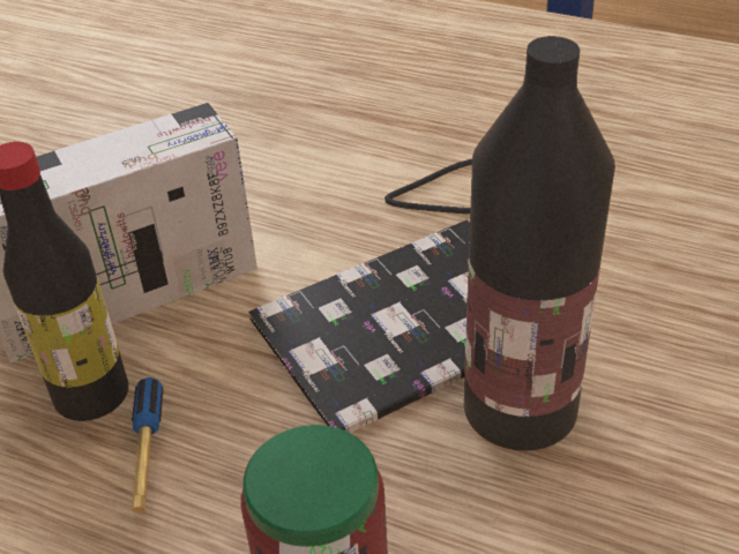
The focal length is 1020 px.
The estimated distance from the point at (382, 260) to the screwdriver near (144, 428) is 26cm.
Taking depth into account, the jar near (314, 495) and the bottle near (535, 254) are 20cm apart.
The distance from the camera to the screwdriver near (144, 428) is 77cm.
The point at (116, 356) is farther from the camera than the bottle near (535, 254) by 16cm.
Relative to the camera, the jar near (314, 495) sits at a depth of 60cm.
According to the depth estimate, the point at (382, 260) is 91cm from the camera.
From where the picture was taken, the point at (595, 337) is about 84cm away.
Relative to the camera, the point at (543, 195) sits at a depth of 60cm.
